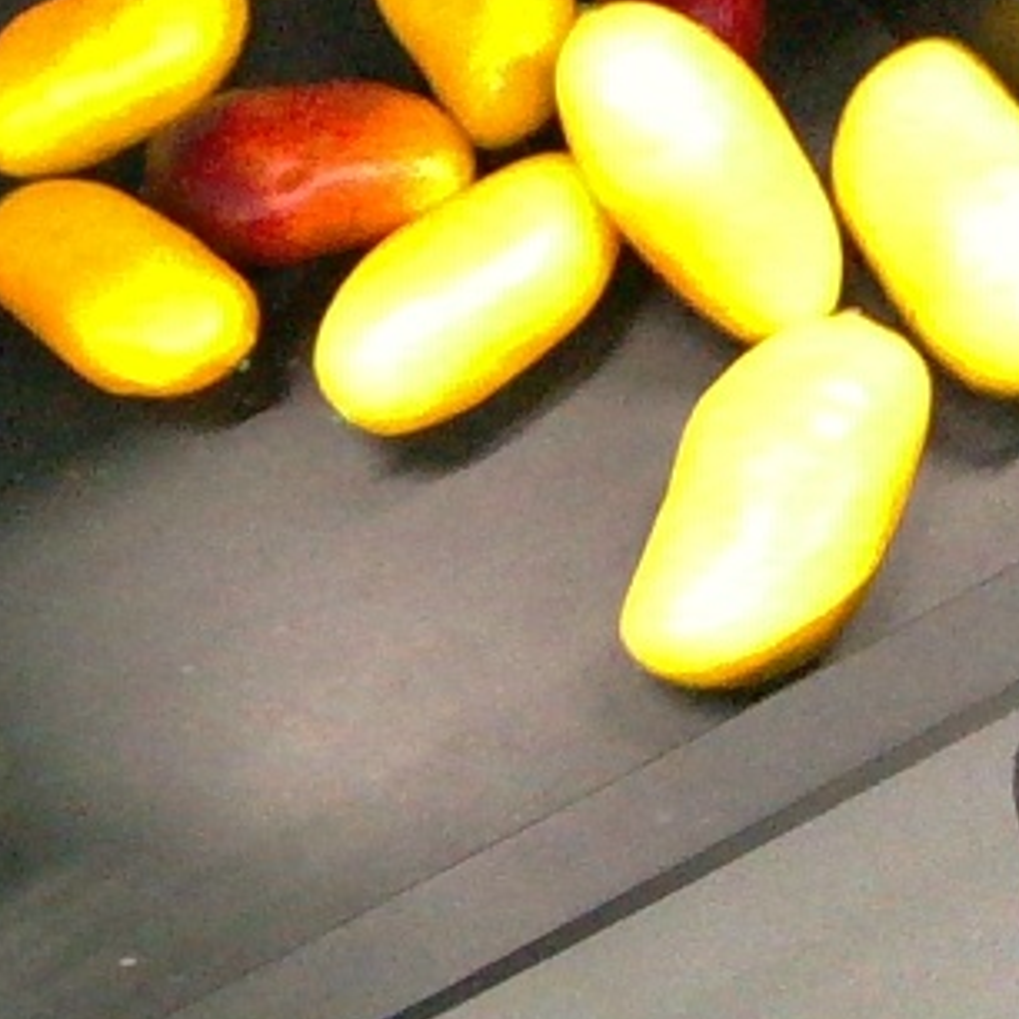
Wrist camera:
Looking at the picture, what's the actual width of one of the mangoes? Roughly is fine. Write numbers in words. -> Sixty millimetres.
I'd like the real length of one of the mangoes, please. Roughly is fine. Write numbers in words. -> One hundred one millimetres.
